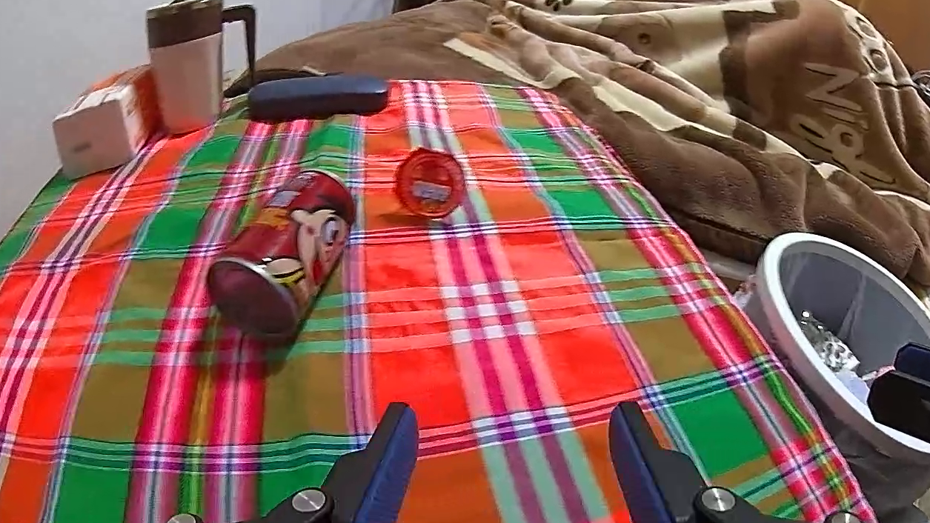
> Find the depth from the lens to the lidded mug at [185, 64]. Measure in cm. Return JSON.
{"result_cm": 30.7}
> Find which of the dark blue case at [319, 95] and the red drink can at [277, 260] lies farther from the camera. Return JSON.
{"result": "dark blue case"}
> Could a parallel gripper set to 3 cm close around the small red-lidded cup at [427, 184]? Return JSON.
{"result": false}
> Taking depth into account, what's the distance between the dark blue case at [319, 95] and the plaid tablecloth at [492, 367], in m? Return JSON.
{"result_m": 0.340}
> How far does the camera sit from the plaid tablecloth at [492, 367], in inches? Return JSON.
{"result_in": 8.4}
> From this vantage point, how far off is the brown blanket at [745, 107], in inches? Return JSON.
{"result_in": 32.7}
